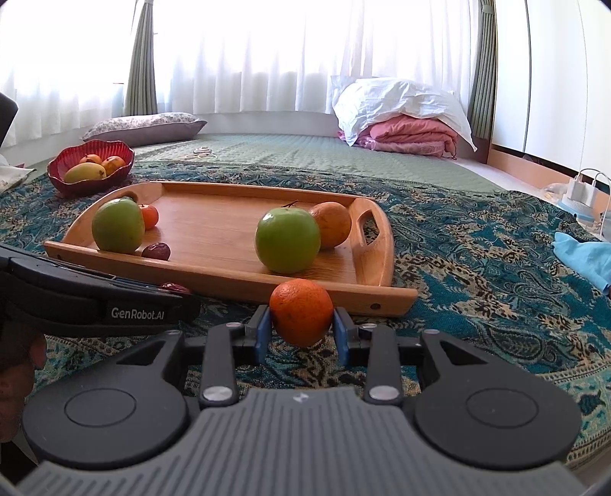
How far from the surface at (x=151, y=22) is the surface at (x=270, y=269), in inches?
79.2 in
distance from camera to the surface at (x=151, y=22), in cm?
123.0 cm
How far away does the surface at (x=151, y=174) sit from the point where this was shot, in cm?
59.8 cm
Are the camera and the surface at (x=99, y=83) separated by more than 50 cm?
yes
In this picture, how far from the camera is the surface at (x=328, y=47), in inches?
55.9 in
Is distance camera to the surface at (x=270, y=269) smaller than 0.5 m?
yes
